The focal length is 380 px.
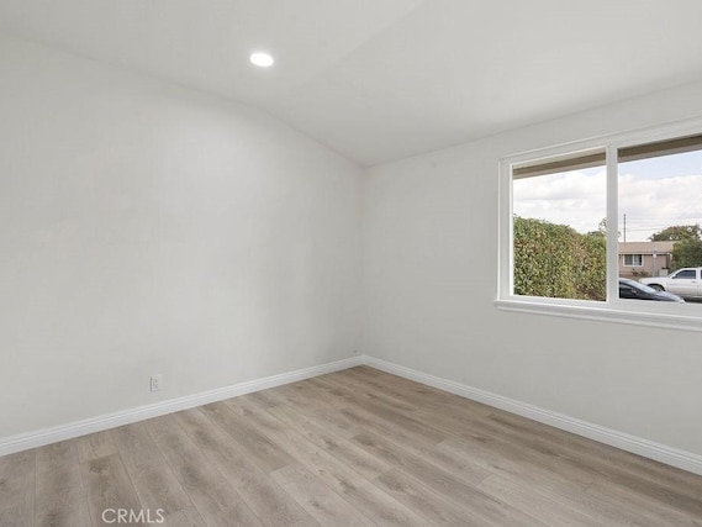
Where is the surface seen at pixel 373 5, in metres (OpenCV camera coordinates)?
(0.12, -1.43, 2.10)

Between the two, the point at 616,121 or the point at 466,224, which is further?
the point at 466,224

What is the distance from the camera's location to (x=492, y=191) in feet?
10.3

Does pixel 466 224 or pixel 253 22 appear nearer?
pixel 253 22

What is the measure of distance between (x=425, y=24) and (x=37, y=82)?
8.30ft

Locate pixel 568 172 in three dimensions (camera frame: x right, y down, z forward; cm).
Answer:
(168, -70, 291)

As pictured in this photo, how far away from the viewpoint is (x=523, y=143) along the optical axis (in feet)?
9.71

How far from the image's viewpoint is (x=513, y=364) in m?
3.01

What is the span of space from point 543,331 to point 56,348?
3.46 meters

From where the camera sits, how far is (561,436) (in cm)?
261

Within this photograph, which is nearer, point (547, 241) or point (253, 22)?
point (253, 22)

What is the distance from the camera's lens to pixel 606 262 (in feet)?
8.59

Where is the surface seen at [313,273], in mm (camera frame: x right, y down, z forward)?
(-384, 104, 3958)

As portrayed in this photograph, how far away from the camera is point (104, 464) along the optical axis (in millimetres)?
2309

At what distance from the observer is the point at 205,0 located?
2169 mm

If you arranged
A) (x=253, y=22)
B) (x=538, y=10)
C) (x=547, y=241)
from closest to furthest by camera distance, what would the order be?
(x=538, y=10)
(x=253, y=22)
(x=547, y=241)

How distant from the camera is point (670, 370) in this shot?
2.26 metres

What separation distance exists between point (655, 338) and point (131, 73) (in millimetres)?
4056

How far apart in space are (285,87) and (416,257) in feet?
6.38

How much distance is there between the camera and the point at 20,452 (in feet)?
8.04

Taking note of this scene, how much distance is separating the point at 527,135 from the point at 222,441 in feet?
10.4

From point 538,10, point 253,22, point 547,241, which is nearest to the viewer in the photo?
point 538,10

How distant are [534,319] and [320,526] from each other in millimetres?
2073
